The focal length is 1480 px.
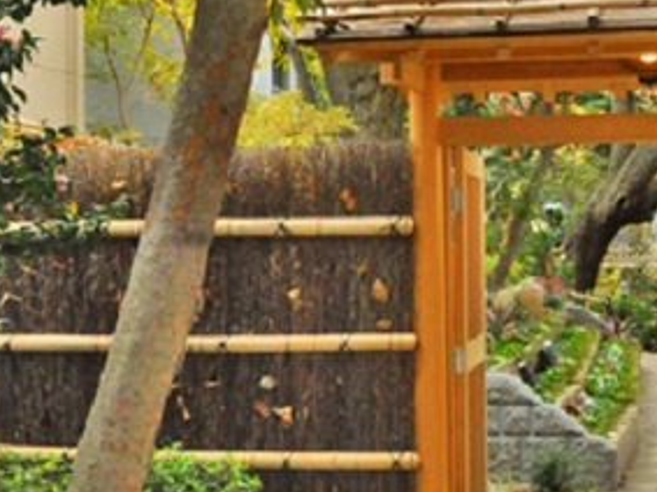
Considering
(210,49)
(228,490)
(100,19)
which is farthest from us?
(100,19)

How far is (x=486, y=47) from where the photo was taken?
22.0ft

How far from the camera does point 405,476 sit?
7104mm

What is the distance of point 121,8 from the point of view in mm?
18136

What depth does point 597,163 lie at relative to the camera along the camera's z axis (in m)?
23.1

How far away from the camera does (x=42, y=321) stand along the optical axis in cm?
747

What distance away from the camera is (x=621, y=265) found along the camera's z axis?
115 feet

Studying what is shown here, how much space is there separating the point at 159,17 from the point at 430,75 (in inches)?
469

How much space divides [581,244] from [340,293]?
1345cm

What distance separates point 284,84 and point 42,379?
18020 millimetres

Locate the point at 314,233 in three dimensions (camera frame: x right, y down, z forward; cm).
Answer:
(-6, -6, 717)

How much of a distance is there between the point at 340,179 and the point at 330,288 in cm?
53

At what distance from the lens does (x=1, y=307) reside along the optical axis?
295 inches

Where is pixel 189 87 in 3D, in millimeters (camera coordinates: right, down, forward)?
(-415, -477, 4462)

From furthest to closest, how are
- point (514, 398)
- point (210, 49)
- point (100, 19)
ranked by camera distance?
point (100, 19), point (514, 398), point (210, 49)

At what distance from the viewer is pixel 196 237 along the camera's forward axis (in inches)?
176

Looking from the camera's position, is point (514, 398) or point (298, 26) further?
point (514, 398)

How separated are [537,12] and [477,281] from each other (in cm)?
180

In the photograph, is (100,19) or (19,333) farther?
(100,19)

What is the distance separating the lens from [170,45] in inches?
789

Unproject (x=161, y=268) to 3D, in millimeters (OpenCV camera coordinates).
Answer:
(-491, 65, 4422)

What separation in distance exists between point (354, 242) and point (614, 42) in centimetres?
157
